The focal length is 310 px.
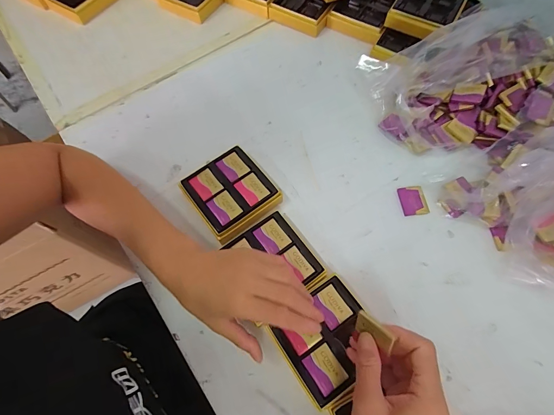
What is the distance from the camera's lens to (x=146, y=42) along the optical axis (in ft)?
1.796

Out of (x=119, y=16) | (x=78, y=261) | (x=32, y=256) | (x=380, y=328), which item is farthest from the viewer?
(x=78, y=261)

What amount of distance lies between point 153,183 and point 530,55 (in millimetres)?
562

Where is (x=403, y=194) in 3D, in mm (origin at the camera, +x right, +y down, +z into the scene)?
(169, -17, 407)

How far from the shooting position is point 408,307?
0.354 metres

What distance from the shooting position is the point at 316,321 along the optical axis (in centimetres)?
29.8

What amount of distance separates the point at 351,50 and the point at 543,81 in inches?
10.80

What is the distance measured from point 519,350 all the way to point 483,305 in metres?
0.054

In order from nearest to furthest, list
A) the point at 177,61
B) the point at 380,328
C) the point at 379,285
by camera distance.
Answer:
the point at 380,328
the point at 379,285
the point at 177,61

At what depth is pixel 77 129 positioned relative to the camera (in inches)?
18.65

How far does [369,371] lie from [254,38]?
0.547 m

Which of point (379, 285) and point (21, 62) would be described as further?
point (21, 62)

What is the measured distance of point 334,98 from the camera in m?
0.481

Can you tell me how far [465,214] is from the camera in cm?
39.7

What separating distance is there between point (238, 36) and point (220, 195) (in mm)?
339

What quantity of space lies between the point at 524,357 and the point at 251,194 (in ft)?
1.153

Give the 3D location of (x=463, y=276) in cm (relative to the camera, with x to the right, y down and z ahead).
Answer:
(22.2, 8.3, 36.6)

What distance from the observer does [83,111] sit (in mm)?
484

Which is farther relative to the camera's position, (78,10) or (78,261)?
(78,261)

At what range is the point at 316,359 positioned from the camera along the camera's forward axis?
0.307 metres

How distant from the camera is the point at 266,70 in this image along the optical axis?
512 millimetres

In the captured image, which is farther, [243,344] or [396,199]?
[396,199]

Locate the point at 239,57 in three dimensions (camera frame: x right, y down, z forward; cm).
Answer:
(-6.5, -25.9, 52.8)
